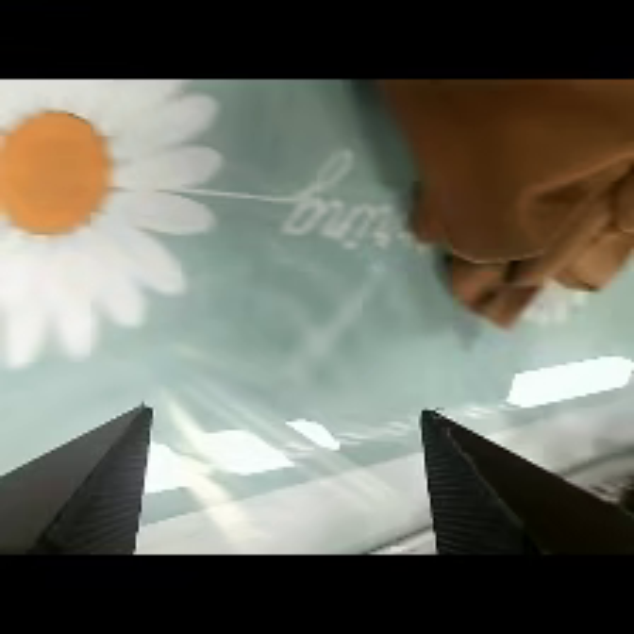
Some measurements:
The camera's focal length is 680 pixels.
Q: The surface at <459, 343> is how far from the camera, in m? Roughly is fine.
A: 0.37 m.
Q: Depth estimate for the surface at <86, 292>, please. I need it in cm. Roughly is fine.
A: 23 cm.
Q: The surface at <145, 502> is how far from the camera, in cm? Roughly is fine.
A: 27 cm.
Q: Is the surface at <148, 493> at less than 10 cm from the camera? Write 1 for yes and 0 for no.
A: 0
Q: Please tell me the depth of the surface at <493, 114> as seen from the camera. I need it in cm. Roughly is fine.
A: 24 cm.
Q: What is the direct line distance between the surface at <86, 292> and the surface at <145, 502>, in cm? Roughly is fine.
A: 9 cm.
